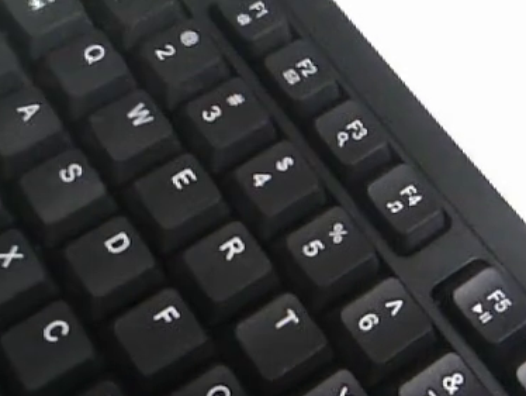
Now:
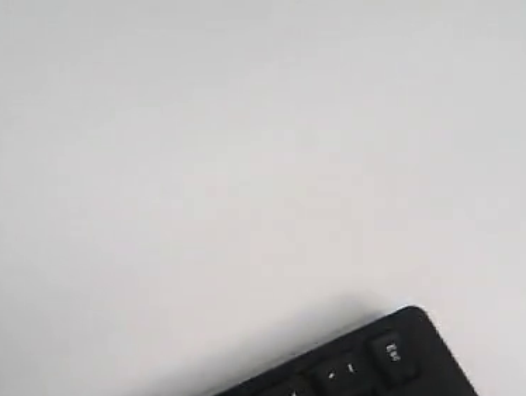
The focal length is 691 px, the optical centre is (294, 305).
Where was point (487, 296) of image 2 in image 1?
out of view
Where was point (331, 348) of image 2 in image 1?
out of view
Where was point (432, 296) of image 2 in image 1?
out of view
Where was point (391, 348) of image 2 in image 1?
out of view
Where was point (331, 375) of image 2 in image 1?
out of view
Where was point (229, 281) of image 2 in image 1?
out of view
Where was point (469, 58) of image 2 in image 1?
out of view
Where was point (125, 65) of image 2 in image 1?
out of view
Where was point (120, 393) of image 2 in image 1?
out of view
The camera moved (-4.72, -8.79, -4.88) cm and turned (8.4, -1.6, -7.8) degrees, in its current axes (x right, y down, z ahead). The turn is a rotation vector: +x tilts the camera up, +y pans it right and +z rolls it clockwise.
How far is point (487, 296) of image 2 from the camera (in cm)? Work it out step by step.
Same point in image 1: out of view, so can't triangulate
Depth ≈ 26.3 cm
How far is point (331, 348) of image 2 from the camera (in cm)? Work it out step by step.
Same point in image 1: out of view, so can't triangulate
Depth ≈ 23.2 cm
